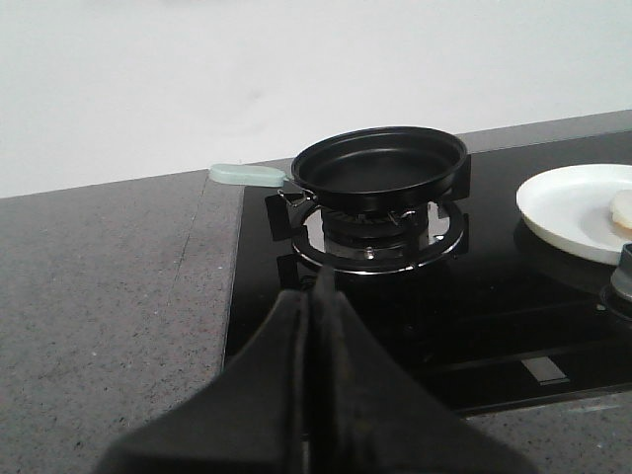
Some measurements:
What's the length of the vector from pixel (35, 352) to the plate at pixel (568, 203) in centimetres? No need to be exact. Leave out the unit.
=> 52
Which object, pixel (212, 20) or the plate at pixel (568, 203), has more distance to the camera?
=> pixel (212, 20)
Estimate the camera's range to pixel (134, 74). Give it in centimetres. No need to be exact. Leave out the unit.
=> 68
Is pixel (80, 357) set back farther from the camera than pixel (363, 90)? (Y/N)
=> N.
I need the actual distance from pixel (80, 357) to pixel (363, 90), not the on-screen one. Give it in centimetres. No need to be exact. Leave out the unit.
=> 52
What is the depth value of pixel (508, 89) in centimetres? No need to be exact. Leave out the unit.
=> 75
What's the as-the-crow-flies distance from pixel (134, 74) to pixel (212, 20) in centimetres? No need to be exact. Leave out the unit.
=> 13
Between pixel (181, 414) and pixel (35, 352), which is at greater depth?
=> pixel (35, 352)
